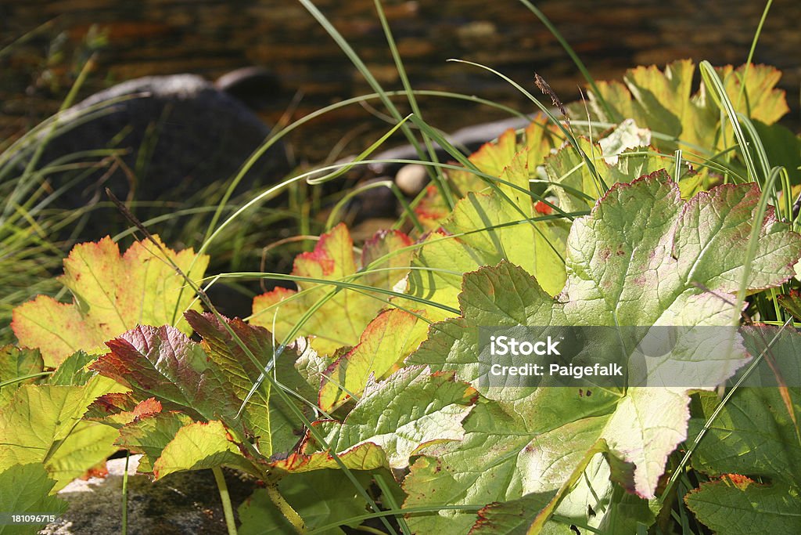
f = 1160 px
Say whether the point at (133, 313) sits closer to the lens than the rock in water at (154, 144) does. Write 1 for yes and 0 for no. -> 1
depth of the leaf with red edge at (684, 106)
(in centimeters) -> Around 106.3 centimeters.
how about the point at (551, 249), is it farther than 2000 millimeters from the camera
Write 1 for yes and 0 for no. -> 0
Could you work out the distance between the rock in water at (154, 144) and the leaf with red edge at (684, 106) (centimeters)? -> That's roughly 136.5 centimeters.
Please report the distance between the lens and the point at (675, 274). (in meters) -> Roughly 0.864 meters from the viewpoint.
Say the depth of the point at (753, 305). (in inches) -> I'd say 37.3 inches.
